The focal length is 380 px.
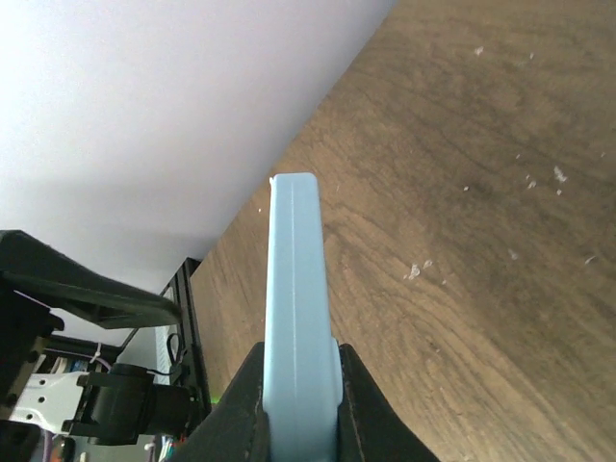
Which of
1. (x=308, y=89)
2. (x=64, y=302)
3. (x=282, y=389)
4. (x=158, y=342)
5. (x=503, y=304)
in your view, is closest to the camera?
(x=282, y=389)

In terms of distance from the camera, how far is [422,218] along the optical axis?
0.368 meters

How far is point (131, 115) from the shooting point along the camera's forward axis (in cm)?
57.4

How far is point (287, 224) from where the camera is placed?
8.8cm

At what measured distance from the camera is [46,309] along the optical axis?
7.56 inches

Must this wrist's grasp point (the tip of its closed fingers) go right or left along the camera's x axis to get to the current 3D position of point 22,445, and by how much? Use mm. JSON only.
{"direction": "left", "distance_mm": 133}

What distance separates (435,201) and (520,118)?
102 millimetres

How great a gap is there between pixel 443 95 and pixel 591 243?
0.739 ft

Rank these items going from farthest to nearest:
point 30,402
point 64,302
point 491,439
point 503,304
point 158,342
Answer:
point 158,342 > point 30,402 > point 503,304 > point 491,439 > point 64,302

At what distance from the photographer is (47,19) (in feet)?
1.563

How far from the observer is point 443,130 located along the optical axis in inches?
15.38

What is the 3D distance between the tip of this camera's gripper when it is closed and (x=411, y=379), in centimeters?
25.0

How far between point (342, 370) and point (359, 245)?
34.5 centimetres

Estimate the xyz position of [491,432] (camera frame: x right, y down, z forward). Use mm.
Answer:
(127, 139, 255)

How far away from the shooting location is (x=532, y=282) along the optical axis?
27.3 centimetres

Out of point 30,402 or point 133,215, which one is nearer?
point 30,402

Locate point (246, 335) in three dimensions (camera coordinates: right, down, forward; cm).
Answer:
(-8.0, 14.1, 50.6)

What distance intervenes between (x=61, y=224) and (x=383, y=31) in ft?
1.988

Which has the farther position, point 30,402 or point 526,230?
point 30,402

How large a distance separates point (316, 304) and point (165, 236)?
694mm

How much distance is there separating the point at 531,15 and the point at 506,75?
67mm

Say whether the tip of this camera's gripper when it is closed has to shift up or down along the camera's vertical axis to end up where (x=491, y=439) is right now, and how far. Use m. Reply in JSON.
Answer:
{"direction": "down", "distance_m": 0.108}

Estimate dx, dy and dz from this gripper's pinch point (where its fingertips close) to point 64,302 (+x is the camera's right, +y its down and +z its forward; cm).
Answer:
(-11.2, -0.2, 7.5)

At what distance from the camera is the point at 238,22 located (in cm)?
55.4

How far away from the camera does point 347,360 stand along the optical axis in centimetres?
7.9

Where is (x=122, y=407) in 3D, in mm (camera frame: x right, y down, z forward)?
(-213, 205, 432)

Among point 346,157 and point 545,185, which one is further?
point 346,157
